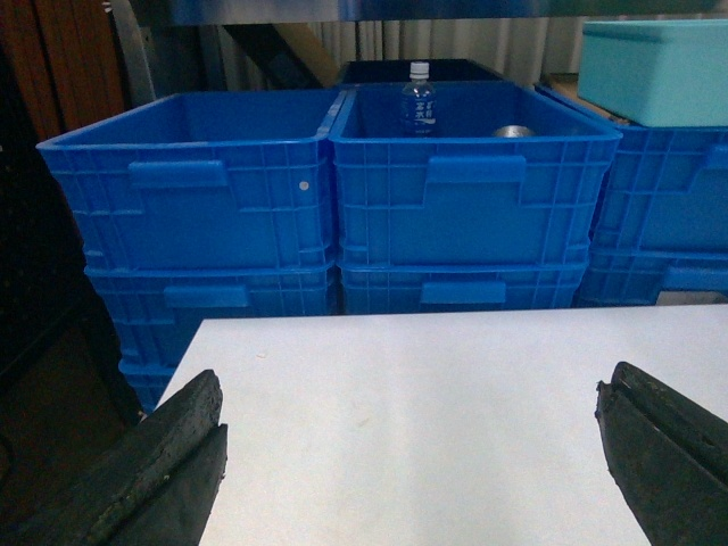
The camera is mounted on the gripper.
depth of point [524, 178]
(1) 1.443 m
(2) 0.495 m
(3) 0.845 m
2

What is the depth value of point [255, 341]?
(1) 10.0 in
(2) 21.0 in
2

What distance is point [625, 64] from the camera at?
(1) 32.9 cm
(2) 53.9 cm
2

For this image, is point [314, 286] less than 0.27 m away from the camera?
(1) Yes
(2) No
2

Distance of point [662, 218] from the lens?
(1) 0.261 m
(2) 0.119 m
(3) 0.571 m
3

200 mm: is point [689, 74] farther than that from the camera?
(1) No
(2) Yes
2

